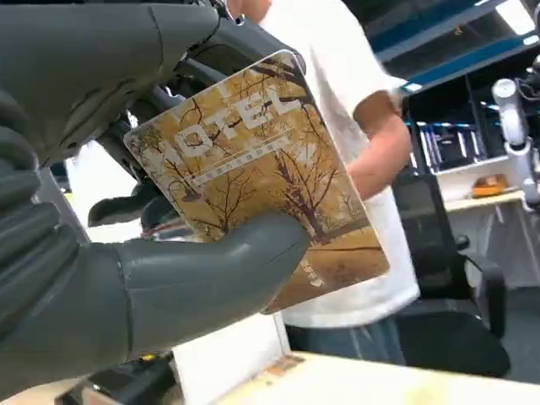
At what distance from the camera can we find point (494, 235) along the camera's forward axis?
2446 mm

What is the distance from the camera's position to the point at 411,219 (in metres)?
1.408

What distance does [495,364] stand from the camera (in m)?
0.962

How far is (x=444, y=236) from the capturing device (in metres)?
1.324

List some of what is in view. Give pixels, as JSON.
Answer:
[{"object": "tan card", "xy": [266, 161]}]

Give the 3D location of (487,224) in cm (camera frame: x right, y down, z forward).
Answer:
(152.1, 15.0, 243.2)

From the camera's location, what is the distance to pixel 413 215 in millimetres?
1403

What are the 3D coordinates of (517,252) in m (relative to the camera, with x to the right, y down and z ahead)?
(1.714, 0.348, 2.381)

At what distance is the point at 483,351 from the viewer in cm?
102.0

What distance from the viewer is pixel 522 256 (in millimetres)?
2366

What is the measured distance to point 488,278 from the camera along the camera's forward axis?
0.995m
